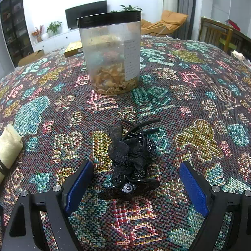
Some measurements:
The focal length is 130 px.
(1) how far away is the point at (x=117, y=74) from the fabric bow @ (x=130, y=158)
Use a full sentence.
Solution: The estimated distance from the point at (x=117, y=74) to the fabric bow @ (x=130, y=158) is 115 mm.
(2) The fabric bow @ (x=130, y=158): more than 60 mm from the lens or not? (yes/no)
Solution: yes
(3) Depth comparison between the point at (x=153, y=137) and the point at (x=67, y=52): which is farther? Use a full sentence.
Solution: Of the point at (x=153, y=137) and the point at (x=67, y=52), the one farther from the camera is the point at (x=67, y=52).
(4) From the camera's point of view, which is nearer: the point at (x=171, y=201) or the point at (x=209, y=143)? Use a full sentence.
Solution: Between the point at (x=171, y=201) and the point at (x=209, y=143), the lens is nearest to the point at (x=171, y=201).
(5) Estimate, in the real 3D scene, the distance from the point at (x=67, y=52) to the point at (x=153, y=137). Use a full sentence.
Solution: Taking depth into account, the point at (x=67, y=52) and the point at (x=153, y=137) are 375 mm apart.
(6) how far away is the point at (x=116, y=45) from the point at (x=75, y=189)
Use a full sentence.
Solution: The Euclidean distance from the point at (x=75, y=189) to the point at (x=116, y=45) measures 148 mm.
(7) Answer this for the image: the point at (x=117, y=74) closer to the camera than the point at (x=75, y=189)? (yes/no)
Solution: no
